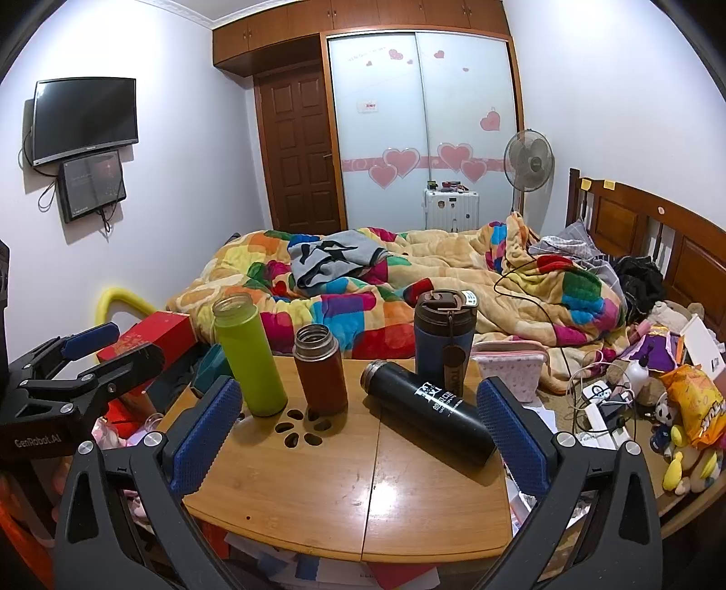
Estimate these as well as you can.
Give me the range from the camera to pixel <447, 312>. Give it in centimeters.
32.7 cm
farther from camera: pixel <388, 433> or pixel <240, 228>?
Pixel <240, 228>
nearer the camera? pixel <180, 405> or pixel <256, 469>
Pixel <256, 469>
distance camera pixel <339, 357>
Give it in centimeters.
35.5 cm
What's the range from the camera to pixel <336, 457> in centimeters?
31.7 cm
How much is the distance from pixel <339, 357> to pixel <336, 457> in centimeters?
13.1 cm
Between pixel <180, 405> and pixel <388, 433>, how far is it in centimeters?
35.8 cm
